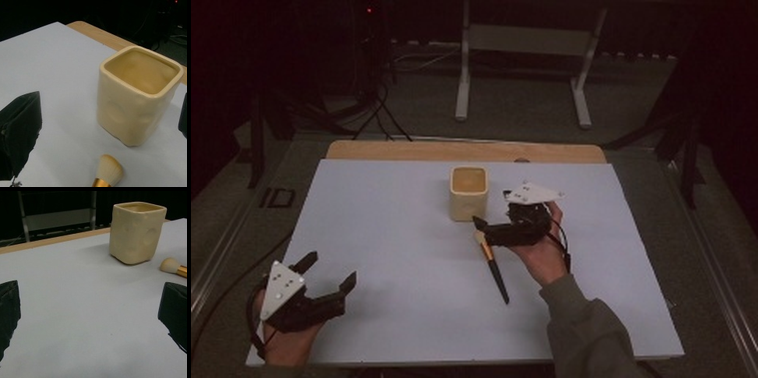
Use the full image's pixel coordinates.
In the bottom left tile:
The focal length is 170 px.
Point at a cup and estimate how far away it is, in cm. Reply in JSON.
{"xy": [136, 231], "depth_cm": 32.0}
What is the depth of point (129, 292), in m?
0.293
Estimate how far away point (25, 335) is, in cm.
22.4
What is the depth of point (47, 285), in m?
0.315
